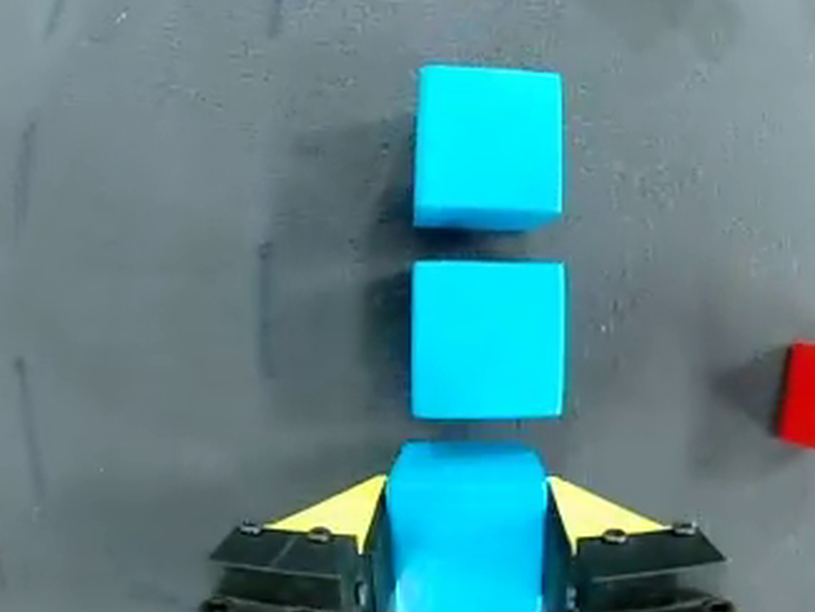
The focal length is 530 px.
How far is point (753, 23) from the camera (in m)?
0.144
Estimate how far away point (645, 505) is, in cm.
13.2
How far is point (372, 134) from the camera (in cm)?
12.9
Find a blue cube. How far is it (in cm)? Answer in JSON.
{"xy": [487, 166], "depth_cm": 10.2}
